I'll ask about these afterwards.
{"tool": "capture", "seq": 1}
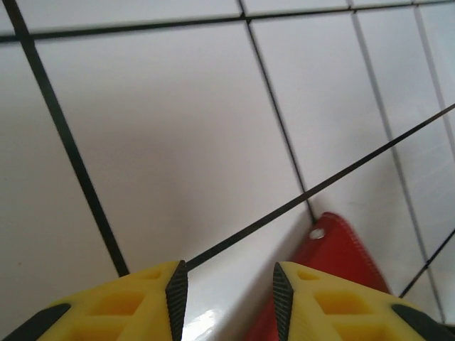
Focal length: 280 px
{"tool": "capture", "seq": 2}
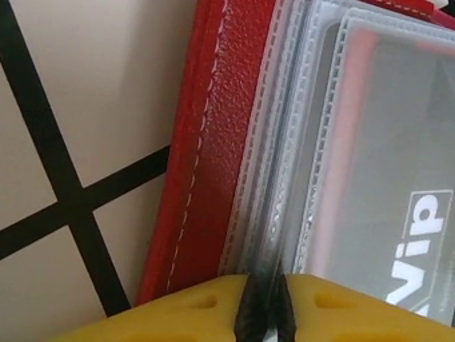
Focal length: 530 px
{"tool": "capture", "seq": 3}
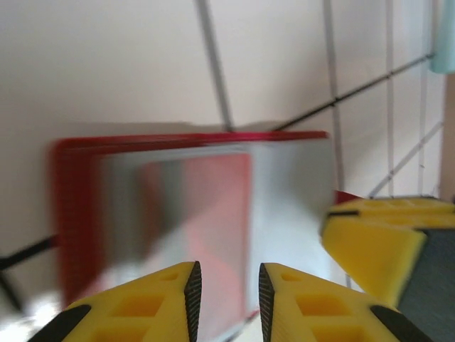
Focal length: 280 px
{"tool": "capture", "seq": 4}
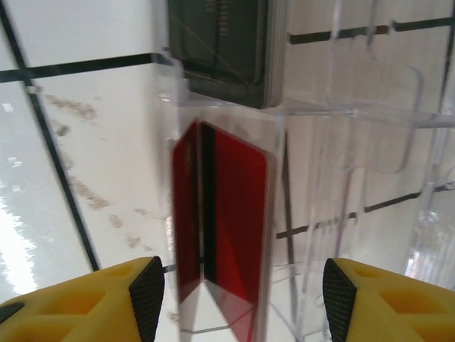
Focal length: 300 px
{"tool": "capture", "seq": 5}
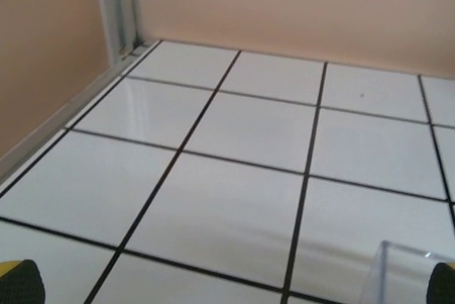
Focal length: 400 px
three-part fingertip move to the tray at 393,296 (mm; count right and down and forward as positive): [+87, +101, +85]
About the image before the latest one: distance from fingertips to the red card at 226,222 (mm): 29
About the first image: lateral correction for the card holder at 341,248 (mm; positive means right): +59
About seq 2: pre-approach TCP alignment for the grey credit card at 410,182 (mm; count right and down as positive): [+29, -11]
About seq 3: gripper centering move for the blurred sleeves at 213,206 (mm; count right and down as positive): [-7, -5]
